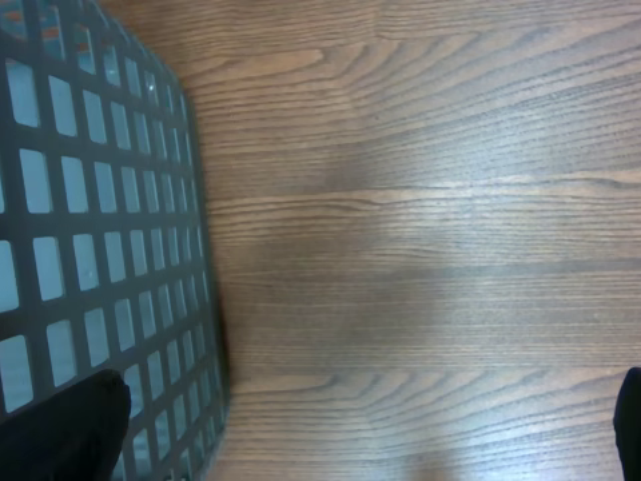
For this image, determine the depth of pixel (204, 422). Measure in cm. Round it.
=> approximately 32 centimeters
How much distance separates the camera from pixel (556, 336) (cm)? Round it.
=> approximately 34 centimeters
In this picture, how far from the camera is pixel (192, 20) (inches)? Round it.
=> approximately 15 inches
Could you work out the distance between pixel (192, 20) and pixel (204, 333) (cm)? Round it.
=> approximately 27 centimeters
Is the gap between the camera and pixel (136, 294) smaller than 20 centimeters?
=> no
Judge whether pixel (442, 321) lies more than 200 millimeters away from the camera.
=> yes
